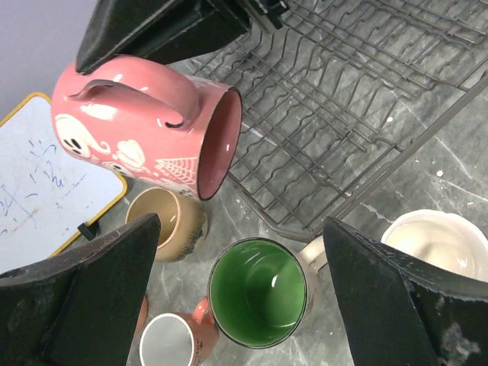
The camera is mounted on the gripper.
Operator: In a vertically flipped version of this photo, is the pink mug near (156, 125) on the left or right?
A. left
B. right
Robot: A. left
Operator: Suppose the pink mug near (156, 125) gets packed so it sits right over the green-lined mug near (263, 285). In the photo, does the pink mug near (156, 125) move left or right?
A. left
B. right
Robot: B. right
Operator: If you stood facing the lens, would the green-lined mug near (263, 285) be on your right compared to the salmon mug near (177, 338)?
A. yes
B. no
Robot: B. no
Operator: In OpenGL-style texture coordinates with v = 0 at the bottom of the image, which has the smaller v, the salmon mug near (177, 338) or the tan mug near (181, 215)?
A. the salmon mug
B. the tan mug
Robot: A. the salmon mug
